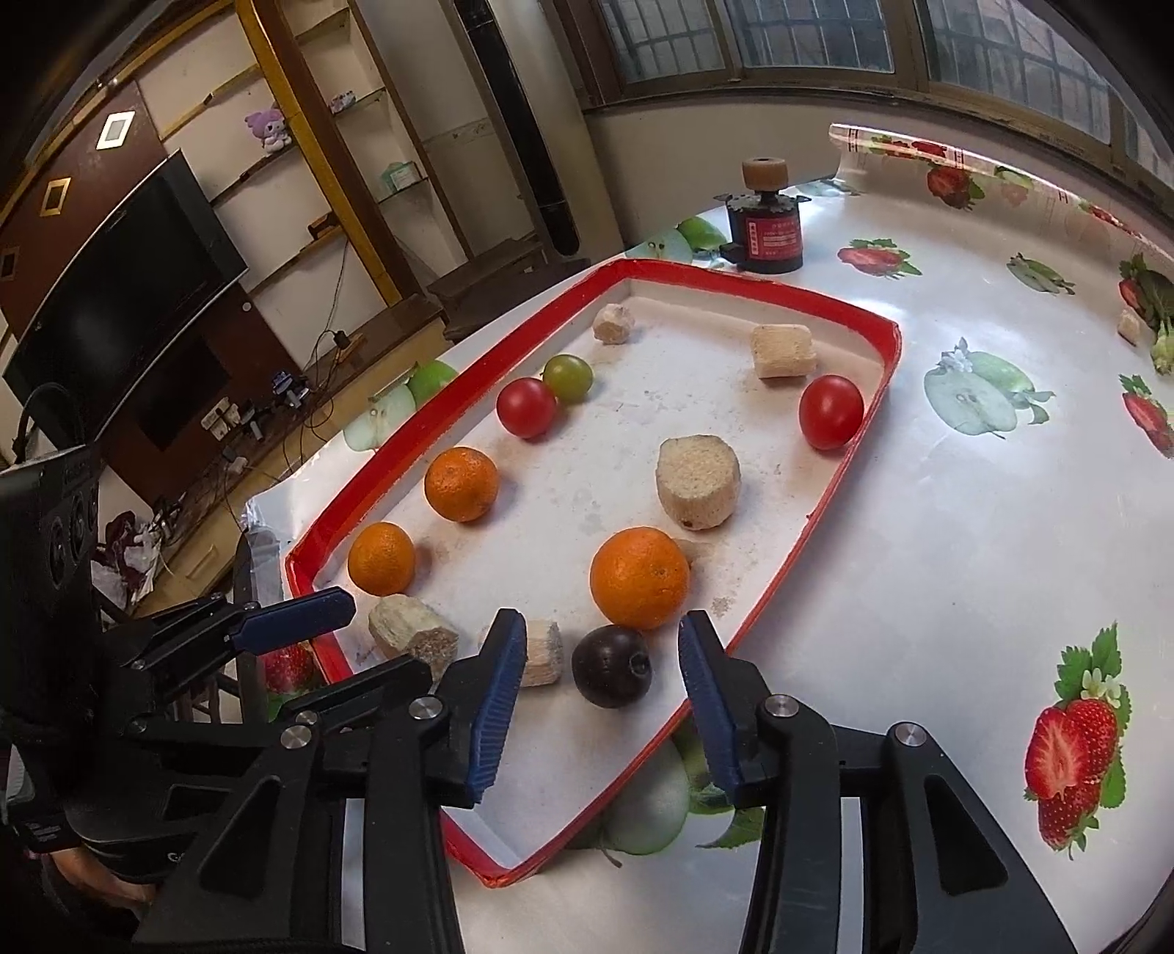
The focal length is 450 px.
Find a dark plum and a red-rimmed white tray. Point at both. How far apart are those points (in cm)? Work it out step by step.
Dark plum: pixel (611, 667), depth ≈ 13.5 cm
Red-rimmed white tray: pixel (822, 505), depth ≈ 14.4 cm
Offset across the image ≈ 8.9 cm
Depth offset = 14.4 − 13.5 = 0.9 cm
Straight-line distance = √(offset across the image² + depth offset²) = √(8.9² + 0.9²) = 8.9 cm
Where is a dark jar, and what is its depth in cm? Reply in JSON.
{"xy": [765, 234], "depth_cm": 27.5}
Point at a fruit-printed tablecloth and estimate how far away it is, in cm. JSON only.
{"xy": [954, 513], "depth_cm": 15.1}
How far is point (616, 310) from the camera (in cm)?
25.9
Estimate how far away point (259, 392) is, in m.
1.536
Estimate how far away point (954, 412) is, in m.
0.180
